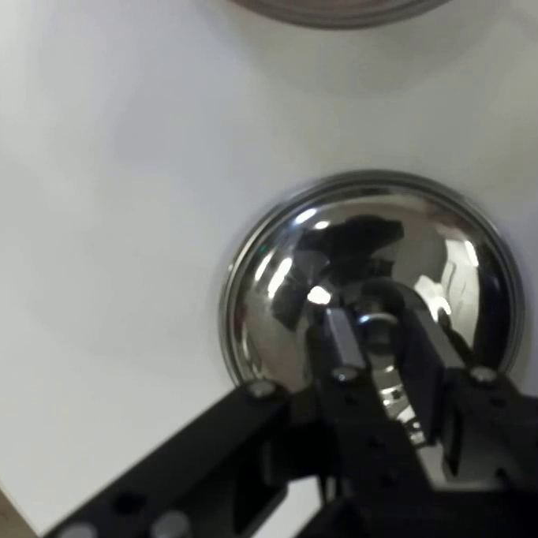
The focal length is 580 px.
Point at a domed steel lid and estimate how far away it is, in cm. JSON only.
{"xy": [377, 226], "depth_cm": 17.6}
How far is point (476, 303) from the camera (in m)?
0.184
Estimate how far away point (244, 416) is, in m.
0.111
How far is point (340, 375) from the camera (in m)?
0.127
